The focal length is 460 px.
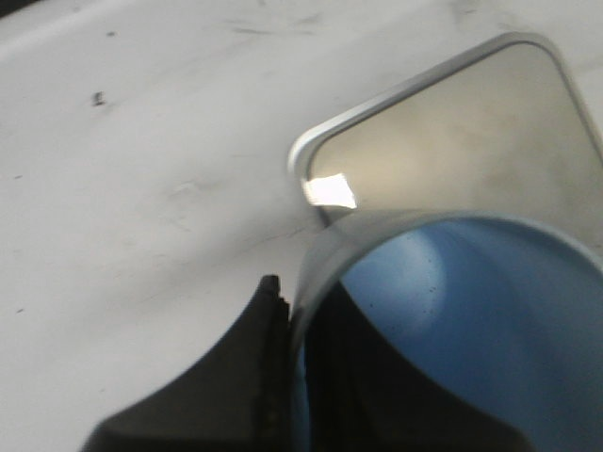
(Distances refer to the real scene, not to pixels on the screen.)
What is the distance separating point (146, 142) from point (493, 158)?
0.588ft

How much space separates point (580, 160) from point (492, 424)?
0.204 m

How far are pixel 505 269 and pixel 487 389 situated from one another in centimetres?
4.6

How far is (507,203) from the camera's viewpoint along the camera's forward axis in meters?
0.223

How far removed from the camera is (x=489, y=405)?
0.167 metres

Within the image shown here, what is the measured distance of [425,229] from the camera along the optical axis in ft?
0.717

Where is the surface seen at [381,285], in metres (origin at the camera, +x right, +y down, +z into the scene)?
(0.038, 0.039, 0.221)

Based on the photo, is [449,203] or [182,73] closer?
[449,203]

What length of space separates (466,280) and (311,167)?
0.085 metres

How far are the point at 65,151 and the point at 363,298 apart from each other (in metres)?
0.175

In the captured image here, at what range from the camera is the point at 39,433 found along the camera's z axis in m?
0.248

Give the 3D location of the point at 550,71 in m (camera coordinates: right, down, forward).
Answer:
(0.120, -0.065, 0.225)

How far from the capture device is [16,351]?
0.813ft

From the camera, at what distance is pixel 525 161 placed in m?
0.224

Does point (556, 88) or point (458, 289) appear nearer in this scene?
point (458, 289)

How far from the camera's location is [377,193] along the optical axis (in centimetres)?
22.0

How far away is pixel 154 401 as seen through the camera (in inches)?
2.57

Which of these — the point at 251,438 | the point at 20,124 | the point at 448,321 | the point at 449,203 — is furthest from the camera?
the point at 20,124

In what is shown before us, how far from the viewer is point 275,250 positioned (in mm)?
255

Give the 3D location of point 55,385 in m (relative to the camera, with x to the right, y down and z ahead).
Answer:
(-0.132, 0.096, 0.249)

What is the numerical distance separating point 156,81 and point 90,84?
0.115 ft

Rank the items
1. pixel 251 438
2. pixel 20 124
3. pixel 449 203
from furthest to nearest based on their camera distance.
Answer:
pixel 20 124
pixel 449 203
pixel 251 438
